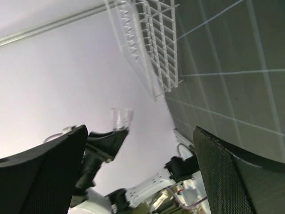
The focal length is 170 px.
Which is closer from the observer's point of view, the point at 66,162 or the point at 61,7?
the point at 66,162

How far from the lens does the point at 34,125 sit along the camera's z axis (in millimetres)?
864

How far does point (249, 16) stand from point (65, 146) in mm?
288

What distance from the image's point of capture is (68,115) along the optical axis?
34.93 inches

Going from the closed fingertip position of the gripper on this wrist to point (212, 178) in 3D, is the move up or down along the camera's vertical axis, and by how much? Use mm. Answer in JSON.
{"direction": "down", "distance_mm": 25}

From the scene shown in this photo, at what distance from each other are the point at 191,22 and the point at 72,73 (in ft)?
2.148

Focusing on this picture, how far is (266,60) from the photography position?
250mm

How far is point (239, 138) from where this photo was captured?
0.399 m

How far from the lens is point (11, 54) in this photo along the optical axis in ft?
2.608

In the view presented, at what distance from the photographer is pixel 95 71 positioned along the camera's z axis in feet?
2.873

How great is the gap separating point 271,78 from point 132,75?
28.00 inches

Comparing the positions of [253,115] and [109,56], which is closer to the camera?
[253,115]

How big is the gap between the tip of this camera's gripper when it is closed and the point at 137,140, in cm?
84.5

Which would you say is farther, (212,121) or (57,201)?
(212,121)

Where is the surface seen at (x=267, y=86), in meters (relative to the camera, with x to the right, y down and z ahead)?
(0.192, -0.031, 0.267)

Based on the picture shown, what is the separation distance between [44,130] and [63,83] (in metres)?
0.254

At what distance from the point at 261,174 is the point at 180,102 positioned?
0.636 metres

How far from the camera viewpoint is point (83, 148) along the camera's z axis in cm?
13.7

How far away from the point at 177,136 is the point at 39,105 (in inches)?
28.55

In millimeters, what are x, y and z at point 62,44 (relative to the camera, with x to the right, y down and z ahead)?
(-388, -301, 828)

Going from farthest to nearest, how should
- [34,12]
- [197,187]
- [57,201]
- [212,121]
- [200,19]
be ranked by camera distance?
1. [197,187]
2. [34,12]
3. [212,121]
4. [200,19]
5. [57,201]

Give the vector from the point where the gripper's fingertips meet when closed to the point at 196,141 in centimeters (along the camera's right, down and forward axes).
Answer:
(4.4, 0.9, -1.4)

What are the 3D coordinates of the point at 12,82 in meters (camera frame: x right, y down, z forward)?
(-0.615, -0.114, 0.815)

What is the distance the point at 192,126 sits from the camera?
67.0 centimetres

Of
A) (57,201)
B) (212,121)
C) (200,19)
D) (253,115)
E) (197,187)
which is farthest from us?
(197,187)

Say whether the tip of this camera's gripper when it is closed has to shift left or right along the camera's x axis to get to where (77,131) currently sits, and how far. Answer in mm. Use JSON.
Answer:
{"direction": "left", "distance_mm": 44}

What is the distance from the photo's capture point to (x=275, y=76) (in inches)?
9.73
